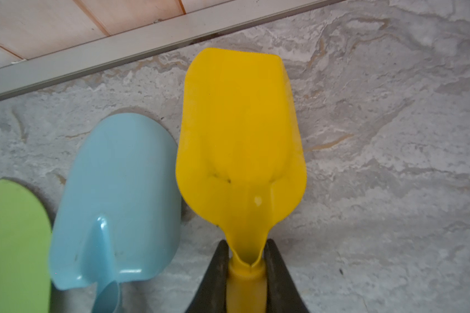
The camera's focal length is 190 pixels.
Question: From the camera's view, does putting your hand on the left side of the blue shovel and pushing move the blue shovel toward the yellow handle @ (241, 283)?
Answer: yes

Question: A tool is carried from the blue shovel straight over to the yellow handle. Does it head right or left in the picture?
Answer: right

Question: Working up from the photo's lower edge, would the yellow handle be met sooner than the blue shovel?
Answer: yes

